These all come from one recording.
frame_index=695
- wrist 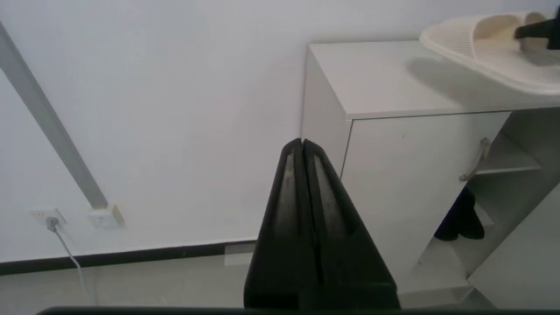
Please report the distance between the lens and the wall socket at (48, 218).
74.1 centimeters
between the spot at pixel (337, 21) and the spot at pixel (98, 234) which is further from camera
the spot at pixel (98, 234)
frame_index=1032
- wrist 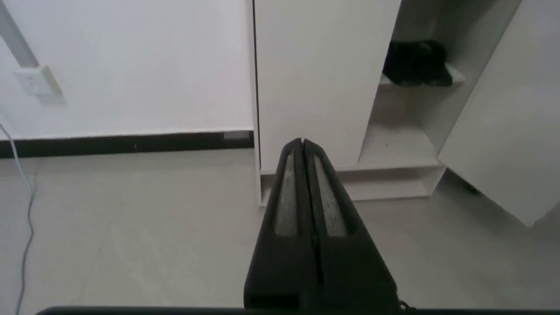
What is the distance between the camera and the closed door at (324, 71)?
47.4 centimeters
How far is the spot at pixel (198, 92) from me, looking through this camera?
74.6 centimeters
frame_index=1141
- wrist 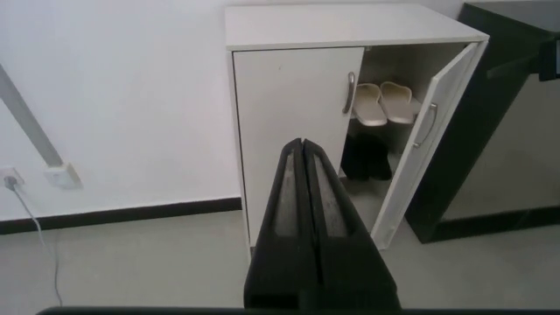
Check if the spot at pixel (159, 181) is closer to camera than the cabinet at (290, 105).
no
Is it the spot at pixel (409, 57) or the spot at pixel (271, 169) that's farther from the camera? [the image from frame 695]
the spot at pixel (271, 169)
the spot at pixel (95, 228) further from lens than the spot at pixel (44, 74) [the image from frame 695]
yes
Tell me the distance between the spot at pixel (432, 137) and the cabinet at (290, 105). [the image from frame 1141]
32.2 centimeters
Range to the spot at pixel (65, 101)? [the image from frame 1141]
69.2 centimeters
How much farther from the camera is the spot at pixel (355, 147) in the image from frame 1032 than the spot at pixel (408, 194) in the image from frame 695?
16.5 centimeters
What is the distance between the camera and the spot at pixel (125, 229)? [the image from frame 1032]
67.3 centimeters
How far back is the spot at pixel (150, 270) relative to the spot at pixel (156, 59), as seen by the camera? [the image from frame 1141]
21.0 centimeters
